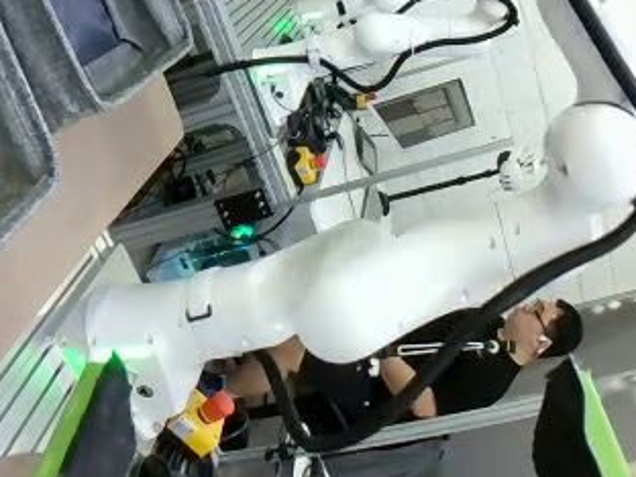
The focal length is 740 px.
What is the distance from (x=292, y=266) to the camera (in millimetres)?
875

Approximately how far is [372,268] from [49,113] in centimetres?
37.3

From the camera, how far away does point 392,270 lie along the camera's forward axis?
79.7 centimetres

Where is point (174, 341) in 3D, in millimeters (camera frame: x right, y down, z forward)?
(-175, 127, 892)

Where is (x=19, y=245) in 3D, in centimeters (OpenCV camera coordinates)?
(-26.3, 0.8, 61.8)

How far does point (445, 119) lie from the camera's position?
3.183 meters

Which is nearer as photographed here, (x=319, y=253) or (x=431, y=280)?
(x=431, y=280)

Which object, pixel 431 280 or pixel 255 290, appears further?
pixel 255 290

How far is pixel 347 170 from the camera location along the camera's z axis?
269.2 cm

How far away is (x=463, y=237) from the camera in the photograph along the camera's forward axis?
30.94 inches

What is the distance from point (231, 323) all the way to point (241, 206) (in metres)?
1.305

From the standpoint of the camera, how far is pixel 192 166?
2499 mm

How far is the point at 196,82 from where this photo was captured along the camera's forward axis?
198.6cm

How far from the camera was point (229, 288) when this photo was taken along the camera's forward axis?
0.885 metres

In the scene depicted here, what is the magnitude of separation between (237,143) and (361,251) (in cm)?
157.0

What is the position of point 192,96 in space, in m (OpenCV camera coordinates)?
(-0.345, -0.388, 1.993)

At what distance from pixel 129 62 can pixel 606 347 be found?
3.307 m

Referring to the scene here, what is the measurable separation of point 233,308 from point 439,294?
9.64 inches

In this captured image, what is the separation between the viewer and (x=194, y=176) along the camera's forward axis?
8.174 feet

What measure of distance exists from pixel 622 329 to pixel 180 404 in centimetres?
322.1
